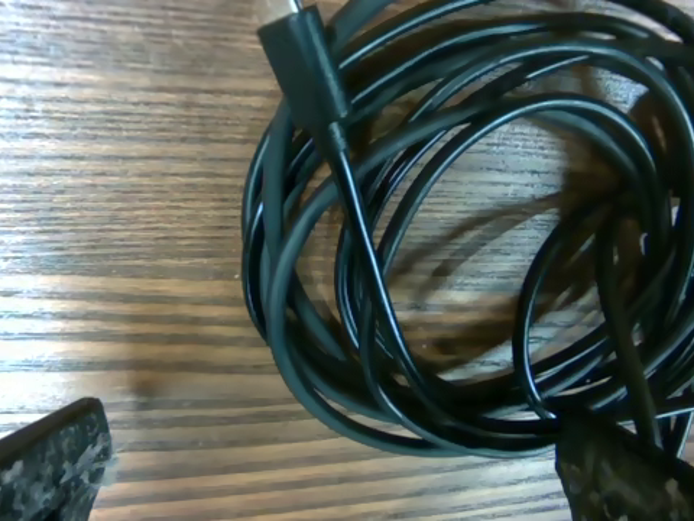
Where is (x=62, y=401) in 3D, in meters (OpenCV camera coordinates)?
(-0.064, 0.032, 0.103)

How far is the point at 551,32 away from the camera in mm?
95

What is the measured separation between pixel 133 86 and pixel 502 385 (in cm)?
10.6

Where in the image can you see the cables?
[483, 290]

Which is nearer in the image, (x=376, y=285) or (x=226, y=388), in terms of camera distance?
(x=376, y=285)

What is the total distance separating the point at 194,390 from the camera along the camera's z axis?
0.110 m

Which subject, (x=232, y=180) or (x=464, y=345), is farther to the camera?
(x=464, y=345)

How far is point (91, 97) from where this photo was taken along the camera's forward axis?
3.35 inches

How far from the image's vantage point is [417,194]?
0.092m

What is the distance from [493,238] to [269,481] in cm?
8.7

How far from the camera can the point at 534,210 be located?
116mm

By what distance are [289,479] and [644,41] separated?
0.434 ft

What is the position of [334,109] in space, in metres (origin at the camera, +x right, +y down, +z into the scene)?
(-0.002, -0.025, 0.078)

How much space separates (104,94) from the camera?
0.280 ft

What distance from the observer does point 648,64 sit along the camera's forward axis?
0.095m

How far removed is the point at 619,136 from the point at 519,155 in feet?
0.070

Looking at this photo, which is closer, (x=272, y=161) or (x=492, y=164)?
(x=272, y=161)

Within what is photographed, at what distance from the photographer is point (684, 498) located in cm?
6.3
